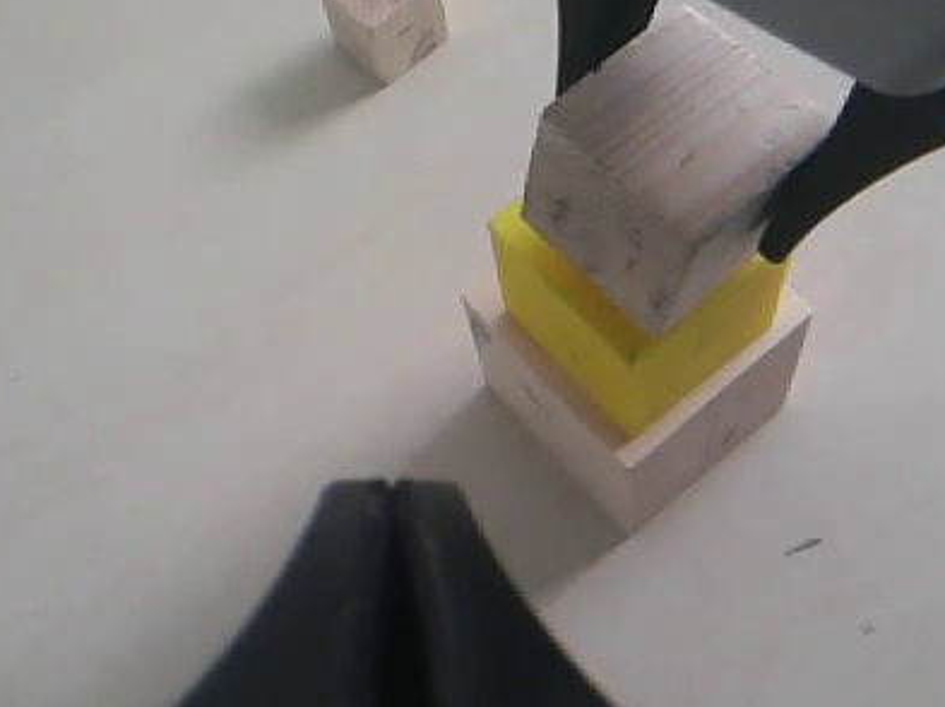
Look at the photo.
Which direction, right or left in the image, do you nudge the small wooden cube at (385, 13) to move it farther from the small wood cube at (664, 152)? left
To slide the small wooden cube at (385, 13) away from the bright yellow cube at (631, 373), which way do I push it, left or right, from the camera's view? left
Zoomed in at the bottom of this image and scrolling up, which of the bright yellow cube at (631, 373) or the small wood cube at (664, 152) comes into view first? the bright yellow cube
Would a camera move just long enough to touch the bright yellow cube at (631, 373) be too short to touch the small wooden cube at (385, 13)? yes
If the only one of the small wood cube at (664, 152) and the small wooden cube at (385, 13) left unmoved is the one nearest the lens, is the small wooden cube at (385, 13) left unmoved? no
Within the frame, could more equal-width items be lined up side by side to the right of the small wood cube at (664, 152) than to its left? no
